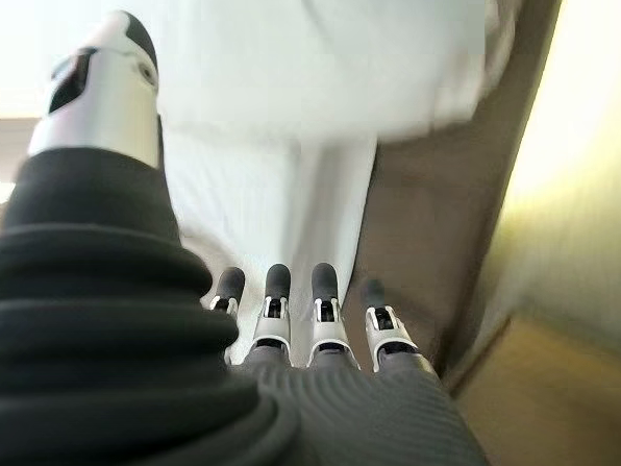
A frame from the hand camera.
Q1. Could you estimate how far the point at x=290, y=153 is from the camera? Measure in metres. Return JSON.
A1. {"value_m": 0.416}

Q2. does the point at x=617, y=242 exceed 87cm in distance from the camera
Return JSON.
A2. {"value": false}

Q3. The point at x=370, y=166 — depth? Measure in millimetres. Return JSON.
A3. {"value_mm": 485}

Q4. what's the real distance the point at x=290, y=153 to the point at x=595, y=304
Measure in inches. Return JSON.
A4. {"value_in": 20.0}

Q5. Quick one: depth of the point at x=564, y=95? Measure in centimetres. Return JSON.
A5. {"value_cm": 44.4}

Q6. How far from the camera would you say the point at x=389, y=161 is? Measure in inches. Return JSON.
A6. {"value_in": 19.1}

